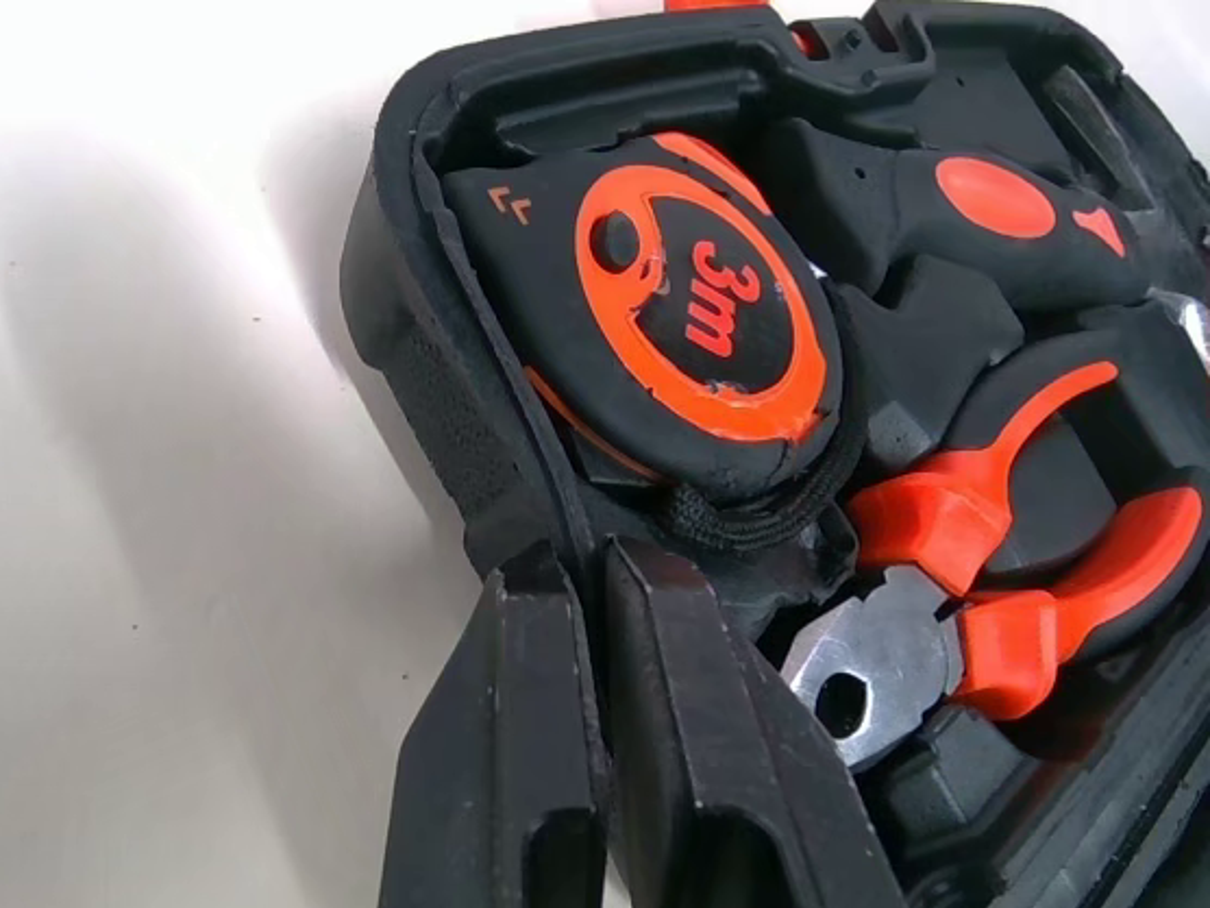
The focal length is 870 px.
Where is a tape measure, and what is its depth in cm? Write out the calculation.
Position in the image: (667, 316)
Edges: (581, 153), (758, 491)
Size in pixels = sqrt((758 - 581)^2 + (491 - 153)^2) = 382 px
Actual size: about 5.1 cm
Depth = focal length * actual size / size in pixels = 870 * 5.1 / 382 = 11.6 cm
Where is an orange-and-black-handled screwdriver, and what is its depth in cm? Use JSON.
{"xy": [865, 207], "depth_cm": 14.3}
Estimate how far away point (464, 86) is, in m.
0.106
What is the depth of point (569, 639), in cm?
7.6
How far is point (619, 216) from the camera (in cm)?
11.3
